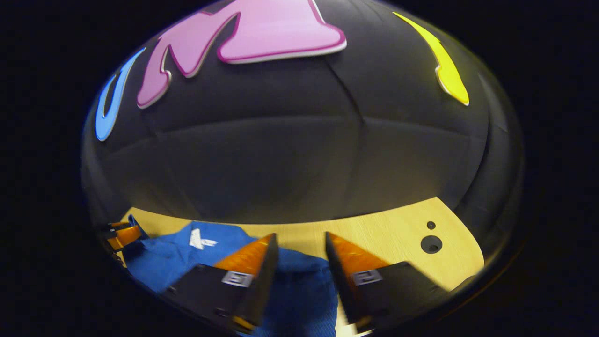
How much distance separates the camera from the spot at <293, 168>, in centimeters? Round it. 22 centimeters
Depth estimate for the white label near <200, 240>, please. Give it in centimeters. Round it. 23 centimeters
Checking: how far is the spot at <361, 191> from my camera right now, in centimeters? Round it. 25 centimeters
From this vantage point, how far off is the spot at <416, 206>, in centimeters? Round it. 29 centimeters
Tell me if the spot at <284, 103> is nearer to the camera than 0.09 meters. No
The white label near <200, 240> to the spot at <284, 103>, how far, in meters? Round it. 0.32 meters
